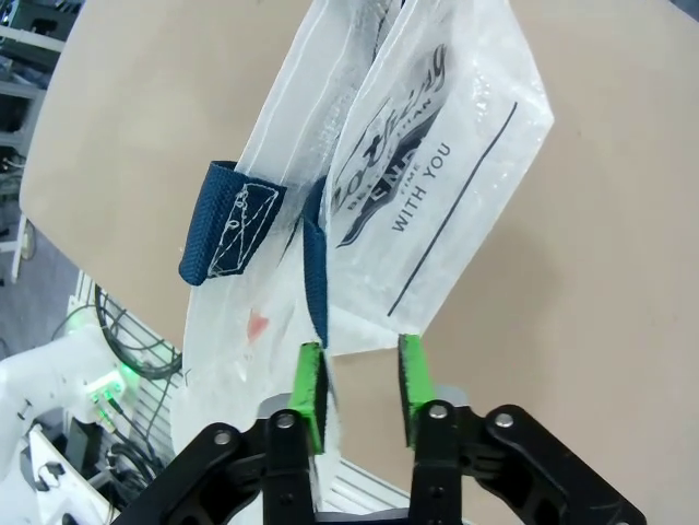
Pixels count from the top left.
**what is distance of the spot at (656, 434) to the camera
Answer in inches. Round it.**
12 in

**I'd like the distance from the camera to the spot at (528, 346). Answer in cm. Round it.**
33 cm

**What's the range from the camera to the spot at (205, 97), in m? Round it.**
0.40 m

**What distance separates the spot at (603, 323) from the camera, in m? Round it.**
0.31 m

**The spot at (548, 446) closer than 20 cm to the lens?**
yes

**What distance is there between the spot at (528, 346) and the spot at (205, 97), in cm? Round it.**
42 cm

